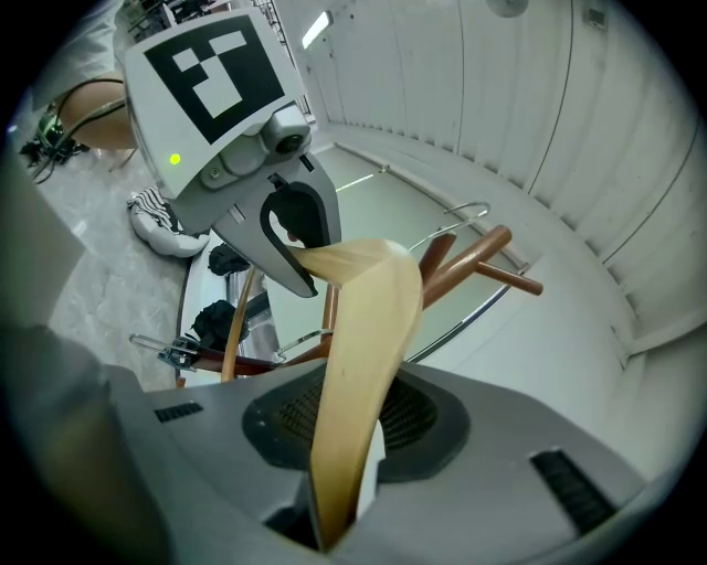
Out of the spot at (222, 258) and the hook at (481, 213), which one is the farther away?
the spot at (222, 258)
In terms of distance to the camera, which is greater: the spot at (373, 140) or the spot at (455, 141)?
the spot at (373, 140)
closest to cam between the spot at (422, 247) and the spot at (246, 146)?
the spot at (246, 146)
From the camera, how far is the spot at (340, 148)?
about 255.0 cm
